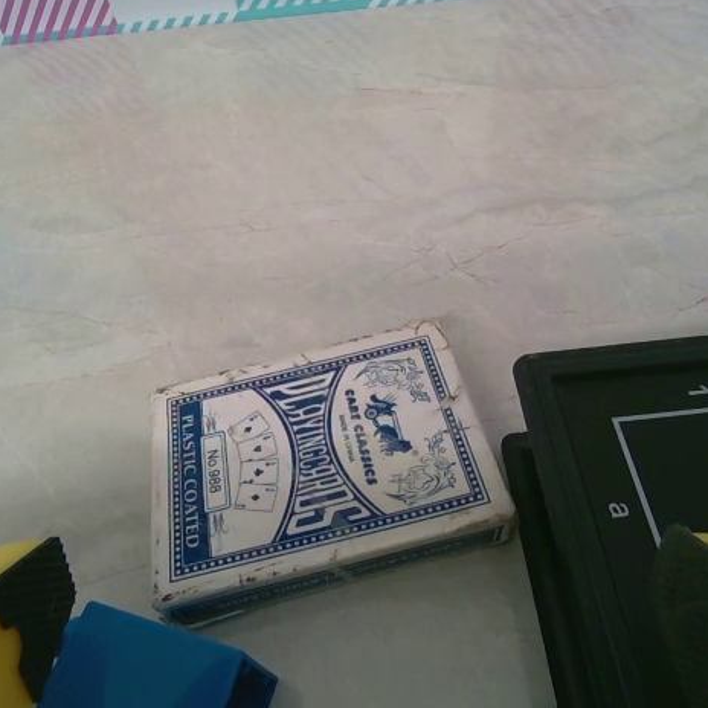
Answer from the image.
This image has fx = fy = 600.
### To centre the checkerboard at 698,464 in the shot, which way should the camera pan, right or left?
right

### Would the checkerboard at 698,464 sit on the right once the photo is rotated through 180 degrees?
no

